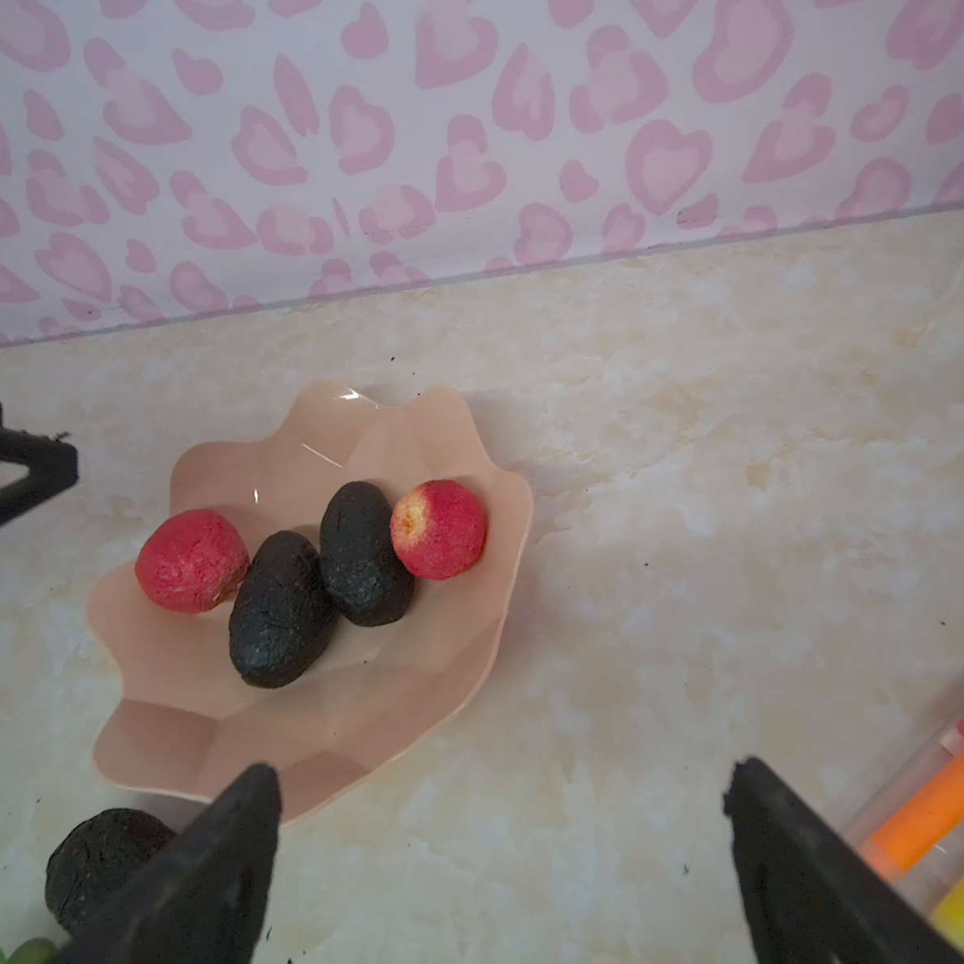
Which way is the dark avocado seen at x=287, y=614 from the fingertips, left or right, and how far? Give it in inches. left 4.4in
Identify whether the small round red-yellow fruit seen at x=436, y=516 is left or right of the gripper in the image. left
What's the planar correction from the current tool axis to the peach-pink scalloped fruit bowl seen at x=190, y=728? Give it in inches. left 6.2in; down 5.7in
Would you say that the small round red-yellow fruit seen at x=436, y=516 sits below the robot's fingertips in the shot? no
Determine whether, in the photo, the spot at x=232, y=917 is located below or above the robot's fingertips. below
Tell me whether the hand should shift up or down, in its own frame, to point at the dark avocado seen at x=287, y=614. down
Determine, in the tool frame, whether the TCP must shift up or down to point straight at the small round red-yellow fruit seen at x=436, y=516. down
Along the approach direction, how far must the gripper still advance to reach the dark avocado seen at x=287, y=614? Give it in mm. about 171mm
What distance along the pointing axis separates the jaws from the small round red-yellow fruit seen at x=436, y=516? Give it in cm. about 18.8cm
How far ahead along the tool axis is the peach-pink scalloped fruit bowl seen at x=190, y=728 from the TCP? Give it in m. about 0.137m
